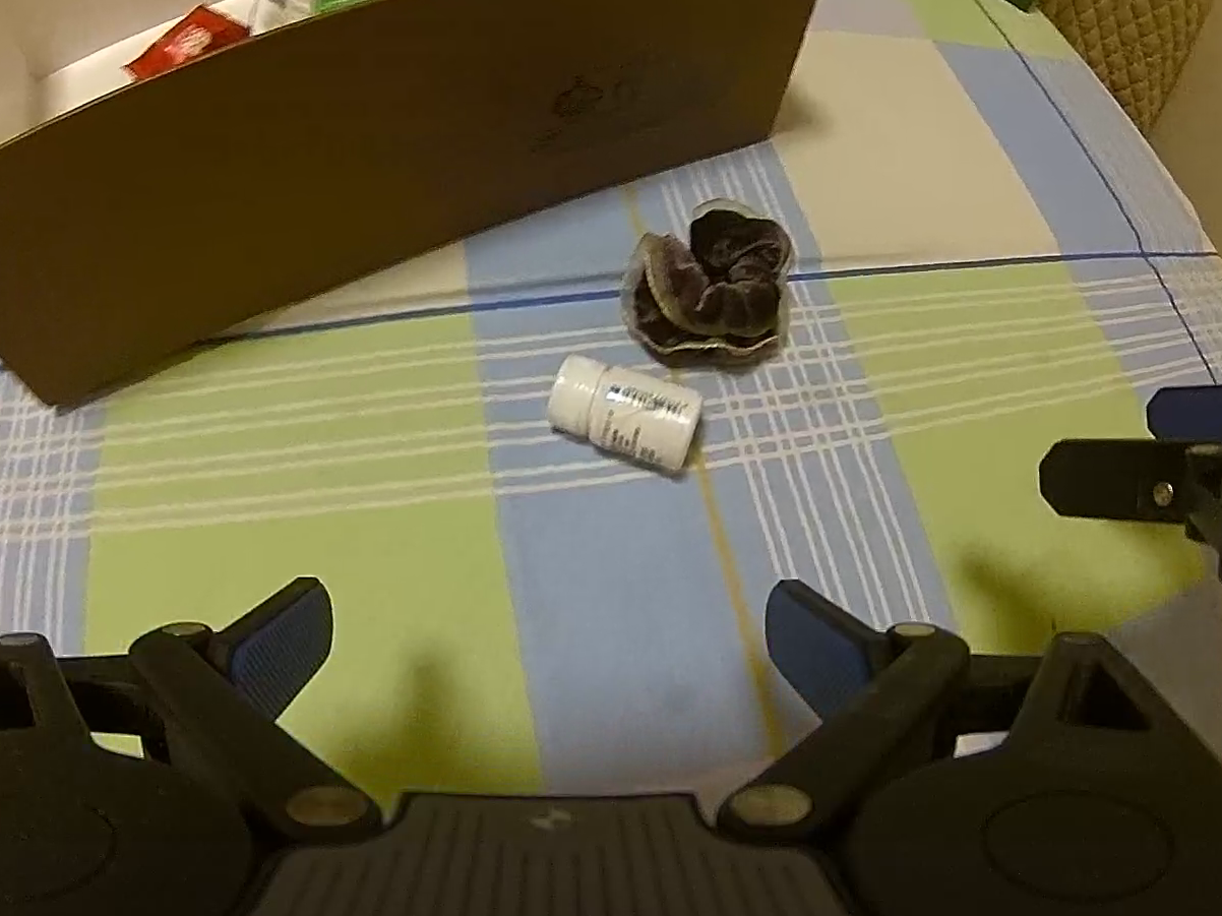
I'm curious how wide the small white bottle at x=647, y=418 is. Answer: 2.7 cm.
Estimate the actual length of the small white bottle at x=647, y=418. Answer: 4.8 cm.
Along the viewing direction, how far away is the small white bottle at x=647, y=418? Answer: 23.3 cm.
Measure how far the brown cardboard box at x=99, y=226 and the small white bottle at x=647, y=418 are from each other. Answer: 18.0 cm.
